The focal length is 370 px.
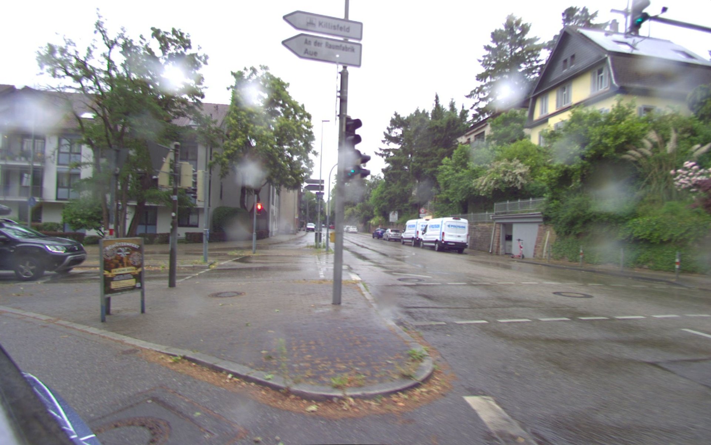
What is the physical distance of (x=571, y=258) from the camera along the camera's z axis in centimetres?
1934

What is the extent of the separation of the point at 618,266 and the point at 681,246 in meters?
2.73

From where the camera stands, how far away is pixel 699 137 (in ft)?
64.3

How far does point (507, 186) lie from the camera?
27.5 m

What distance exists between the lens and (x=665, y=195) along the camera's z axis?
664 inches

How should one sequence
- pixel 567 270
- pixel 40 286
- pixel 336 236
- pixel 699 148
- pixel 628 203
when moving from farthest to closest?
1. pixel 699 148
2. pixel 628 203
3. pixel 567 270
4. pixel 40 286
5. pixel 336 236

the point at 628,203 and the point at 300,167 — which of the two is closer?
the point at 628,203

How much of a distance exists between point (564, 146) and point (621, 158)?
2.74m

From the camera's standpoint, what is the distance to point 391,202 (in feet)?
185

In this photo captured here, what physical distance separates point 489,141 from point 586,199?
20655 mm

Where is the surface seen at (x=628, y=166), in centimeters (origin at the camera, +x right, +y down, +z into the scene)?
(1440, -274, 1907)

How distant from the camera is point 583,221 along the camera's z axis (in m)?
18.4

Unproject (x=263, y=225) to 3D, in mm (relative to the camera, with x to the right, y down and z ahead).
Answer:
(-9575, 425, 40974)

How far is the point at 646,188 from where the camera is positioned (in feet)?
59.1

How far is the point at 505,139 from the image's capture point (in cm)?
3740

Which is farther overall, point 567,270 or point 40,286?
point 567,270

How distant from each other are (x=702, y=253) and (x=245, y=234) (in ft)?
96.7

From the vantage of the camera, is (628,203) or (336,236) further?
(628,203)

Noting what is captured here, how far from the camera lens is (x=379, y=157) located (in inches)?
2261

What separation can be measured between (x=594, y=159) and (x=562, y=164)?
5.02 feet

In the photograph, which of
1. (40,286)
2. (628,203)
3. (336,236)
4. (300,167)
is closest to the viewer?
(336,236)

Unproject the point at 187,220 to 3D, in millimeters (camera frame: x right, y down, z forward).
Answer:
(-13809, -21, 31466)

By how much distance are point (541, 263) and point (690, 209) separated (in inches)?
253
